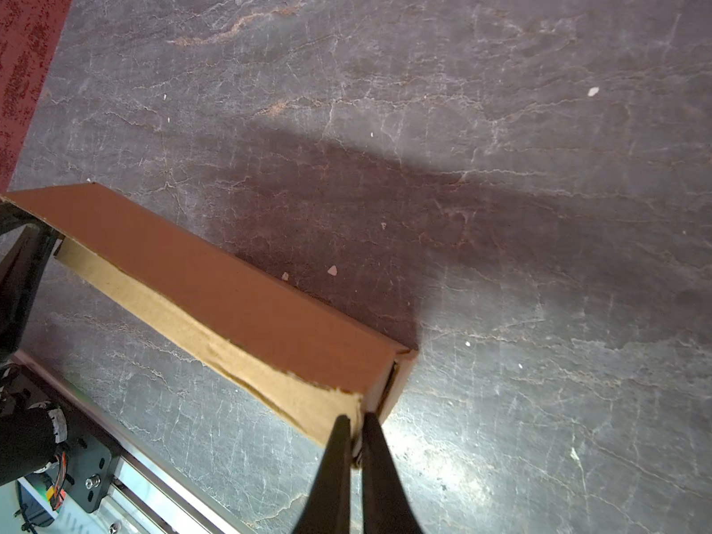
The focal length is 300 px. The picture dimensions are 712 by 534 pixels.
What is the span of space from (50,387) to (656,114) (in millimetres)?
646

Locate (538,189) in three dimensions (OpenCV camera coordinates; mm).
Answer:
(140, -56, 231)

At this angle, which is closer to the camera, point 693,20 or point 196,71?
point 693,20

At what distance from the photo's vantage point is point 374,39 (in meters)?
0.28

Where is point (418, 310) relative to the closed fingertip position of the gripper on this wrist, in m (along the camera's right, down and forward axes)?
(0.053, -0.015, 0.155)

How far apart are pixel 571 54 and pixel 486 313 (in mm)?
200

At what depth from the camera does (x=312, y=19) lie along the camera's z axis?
0.30m

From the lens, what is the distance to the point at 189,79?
0.34 m

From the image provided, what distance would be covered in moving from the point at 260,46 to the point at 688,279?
413 mm

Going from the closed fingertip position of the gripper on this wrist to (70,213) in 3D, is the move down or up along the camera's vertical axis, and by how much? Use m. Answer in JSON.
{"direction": "up", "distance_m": 0.073}

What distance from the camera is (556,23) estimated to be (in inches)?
9.25

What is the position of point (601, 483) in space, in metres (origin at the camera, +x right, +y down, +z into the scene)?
(0.166, 0.138, 0.208)

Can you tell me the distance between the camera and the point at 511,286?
232 mm

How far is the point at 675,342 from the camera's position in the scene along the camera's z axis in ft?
0.66

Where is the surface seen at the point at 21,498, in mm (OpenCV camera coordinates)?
(-401, 260, 361)

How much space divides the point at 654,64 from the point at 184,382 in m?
0.47

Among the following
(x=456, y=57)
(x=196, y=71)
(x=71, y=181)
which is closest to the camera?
(x=456, y=57)

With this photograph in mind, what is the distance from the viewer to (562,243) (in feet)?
0.73

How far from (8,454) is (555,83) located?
567 millimetres

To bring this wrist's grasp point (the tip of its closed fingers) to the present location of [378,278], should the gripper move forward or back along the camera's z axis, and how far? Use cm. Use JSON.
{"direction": "forward", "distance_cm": 16.6}

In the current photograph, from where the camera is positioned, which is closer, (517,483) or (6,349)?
(6,349)

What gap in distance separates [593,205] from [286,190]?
255mm

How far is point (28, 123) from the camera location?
0.47 meters

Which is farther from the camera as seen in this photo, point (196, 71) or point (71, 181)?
point (71, 181)

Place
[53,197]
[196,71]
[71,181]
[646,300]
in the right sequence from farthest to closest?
[71,181], [196,71], [646,300], [53,197]

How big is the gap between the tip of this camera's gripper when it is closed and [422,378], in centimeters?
16.4

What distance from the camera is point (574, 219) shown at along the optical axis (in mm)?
223
